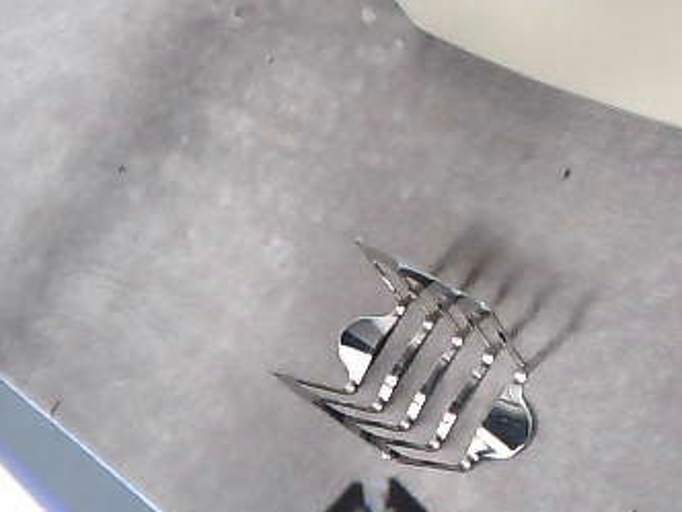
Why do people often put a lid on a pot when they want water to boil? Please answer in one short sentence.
A lid traps heat, so the water boils faster.
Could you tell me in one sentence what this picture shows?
A shiny metal wire rack with rows of bent bars sits on a mottled grey surface, with dark gripper tips at the bottom edge and a pale curved object in the top right corner.
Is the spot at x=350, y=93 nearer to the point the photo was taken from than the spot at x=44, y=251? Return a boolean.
true
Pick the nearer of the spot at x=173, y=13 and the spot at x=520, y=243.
the spot at x=520, y=243
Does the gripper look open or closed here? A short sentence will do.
The gripper looks slightly open, with a small gap between its tips.
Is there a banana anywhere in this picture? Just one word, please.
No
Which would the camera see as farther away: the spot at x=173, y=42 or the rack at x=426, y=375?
the spot at x=173, y=42
